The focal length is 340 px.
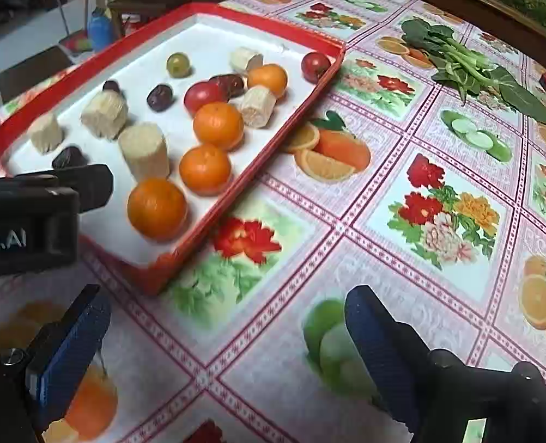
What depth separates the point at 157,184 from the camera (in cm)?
17.9

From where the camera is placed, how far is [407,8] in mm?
472

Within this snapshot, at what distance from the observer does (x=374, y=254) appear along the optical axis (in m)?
0.20

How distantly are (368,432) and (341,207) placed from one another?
142mm

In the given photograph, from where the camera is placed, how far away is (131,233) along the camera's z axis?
0.631 ft

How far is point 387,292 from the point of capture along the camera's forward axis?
18.9 cm

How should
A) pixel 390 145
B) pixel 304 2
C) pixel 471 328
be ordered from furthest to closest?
pixel 304 2
pixel 390 145
pixel 471 328

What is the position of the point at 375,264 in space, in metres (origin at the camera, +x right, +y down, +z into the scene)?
(0.064, 0.027, 0.199)

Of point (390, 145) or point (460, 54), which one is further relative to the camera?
point (460, 54)

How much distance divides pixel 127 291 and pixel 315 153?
16.5cm

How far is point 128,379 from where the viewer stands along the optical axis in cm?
14.5

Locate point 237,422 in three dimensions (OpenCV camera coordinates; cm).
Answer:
(-1.4, 9.8, 14.2)

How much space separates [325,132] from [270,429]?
8.54 inches

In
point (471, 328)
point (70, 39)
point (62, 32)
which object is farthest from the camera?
point (62, 32)

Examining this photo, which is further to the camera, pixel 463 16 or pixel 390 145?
pixel 463 16

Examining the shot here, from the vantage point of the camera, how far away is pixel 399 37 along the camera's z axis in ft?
1.31

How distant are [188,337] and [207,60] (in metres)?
0.27

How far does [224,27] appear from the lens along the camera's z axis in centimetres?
34.7

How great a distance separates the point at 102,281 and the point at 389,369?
0.16 meters

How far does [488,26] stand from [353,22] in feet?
2.96

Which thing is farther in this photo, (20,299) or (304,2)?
(304,2)

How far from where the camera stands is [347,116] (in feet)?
0.92

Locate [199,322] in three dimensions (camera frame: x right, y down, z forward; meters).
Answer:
(-0.038, 0.055, 0.170)
